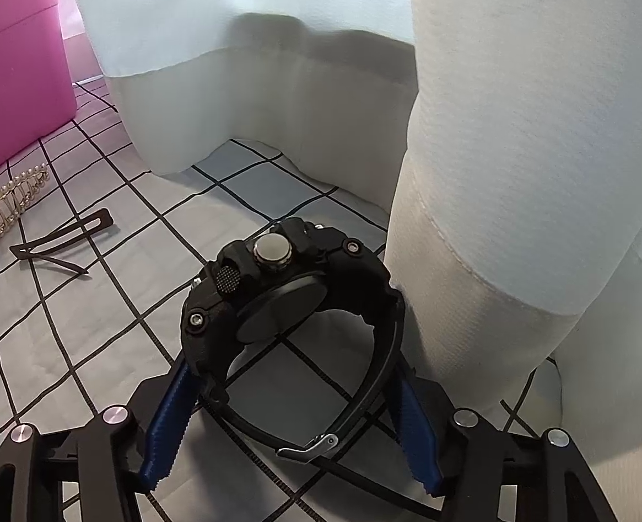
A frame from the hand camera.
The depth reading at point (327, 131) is 0.170m.
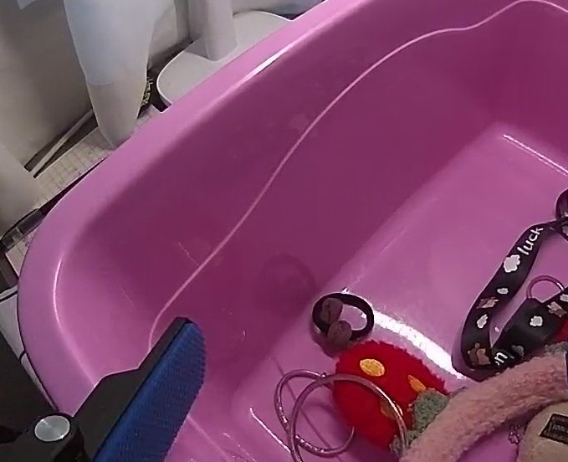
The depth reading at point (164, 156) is 0.156m.
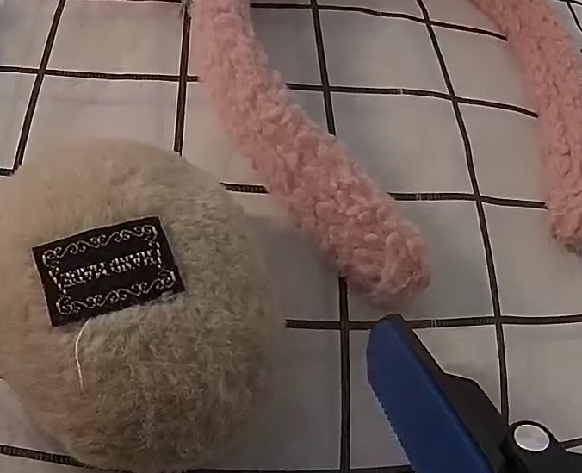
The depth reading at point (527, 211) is 0.165m.
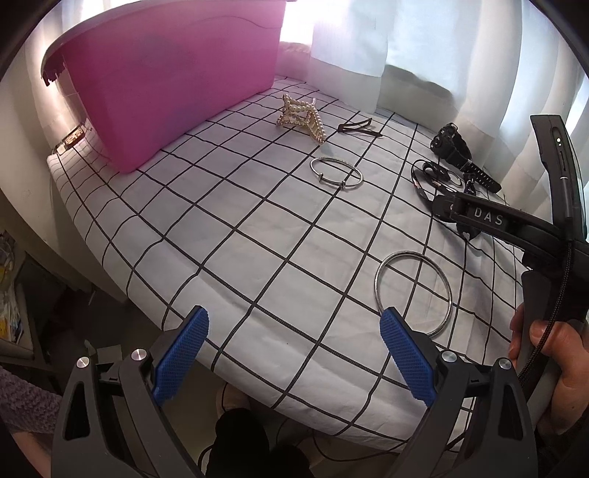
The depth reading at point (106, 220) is 0.162m.
